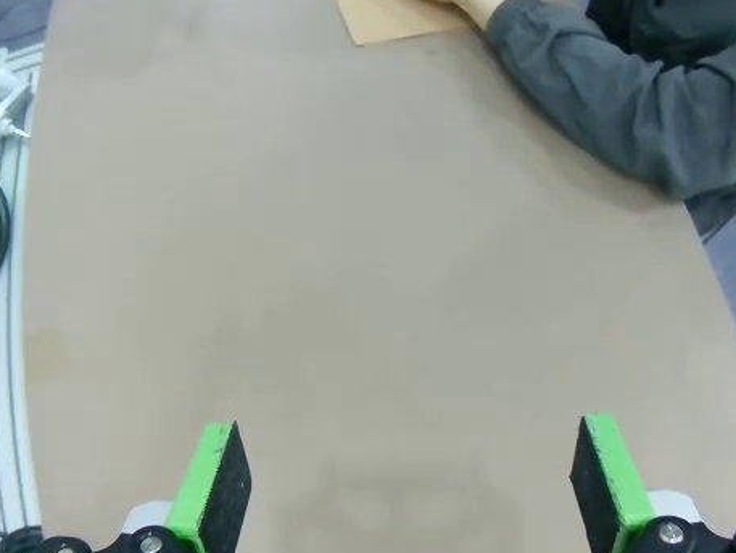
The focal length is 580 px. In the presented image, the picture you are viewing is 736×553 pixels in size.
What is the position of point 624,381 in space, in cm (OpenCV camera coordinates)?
(19.9, 8.3, 42.3)

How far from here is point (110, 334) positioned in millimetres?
431

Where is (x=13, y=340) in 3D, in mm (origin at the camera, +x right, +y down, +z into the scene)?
(-400, 72, 574)

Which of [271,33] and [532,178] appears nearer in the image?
[532,178]

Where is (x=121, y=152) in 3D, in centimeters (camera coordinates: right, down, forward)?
(-22.6, -11.1, 49.4)

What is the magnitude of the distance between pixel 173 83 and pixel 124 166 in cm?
9.9

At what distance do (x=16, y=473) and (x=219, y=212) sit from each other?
365 mm

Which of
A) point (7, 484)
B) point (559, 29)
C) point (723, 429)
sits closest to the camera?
point (723, 429)

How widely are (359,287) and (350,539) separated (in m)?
0.187

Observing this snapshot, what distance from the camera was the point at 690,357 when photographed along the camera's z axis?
430 mm

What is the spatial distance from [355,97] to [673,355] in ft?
1.176

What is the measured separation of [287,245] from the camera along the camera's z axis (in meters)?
0.461

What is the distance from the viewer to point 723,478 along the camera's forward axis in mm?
392

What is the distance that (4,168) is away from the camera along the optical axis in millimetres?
662

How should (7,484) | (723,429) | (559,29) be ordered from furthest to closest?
(7,484), (559,29), (723,429)

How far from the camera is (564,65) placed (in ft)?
1.517

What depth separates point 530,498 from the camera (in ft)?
1.280

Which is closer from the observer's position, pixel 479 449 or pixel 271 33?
pixel 479 449

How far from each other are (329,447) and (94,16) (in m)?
0.522

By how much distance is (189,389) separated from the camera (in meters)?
0.417

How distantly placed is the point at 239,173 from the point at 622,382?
0.358m

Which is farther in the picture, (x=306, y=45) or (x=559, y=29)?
(x=306, y=45)

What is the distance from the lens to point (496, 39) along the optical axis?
0.507 meters
